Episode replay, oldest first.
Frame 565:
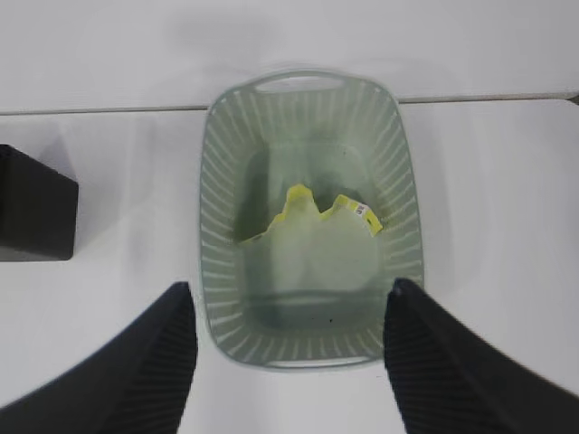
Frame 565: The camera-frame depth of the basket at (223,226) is 357 millimetres.
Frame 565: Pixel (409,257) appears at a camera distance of 322 millimetres.
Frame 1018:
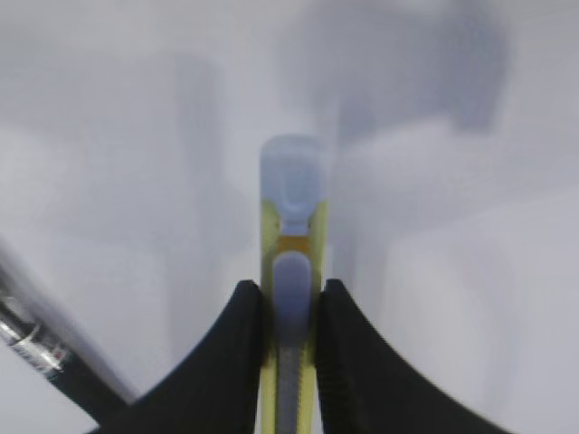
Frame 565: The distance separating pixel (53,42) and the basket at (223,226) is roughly 275 millimetres.
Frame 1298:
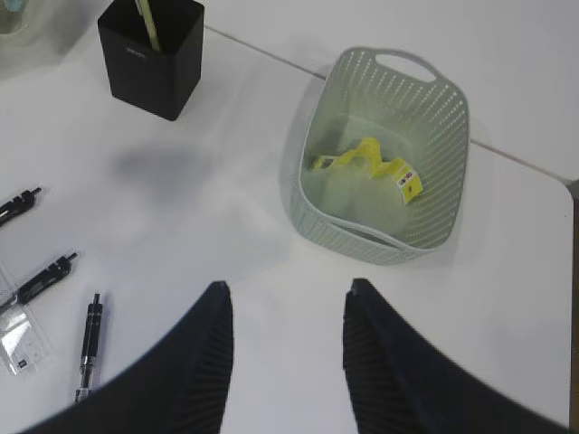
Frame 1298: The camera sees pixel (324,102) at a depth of 476 millimetres.
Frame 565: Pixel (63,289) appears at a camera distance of 394 millimetres.
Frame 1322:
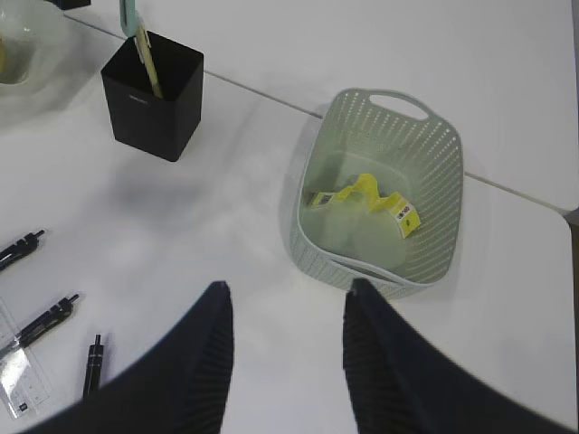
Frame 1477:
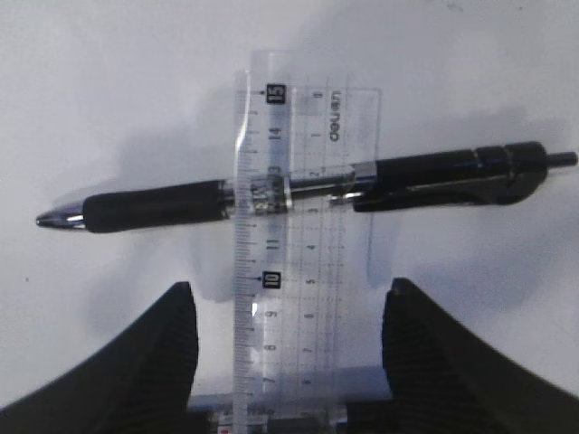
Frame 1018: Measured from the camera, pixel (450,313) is 158 millimetres away.
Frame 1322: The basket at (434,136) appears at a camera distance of 496 millimetres.
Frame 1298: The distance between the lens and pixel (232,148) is 486 millimetres.
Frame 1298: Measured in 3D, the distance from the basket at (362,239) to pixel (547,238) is 272 millimetres.
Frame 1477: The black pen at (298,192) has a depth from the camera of 120 millimetres.
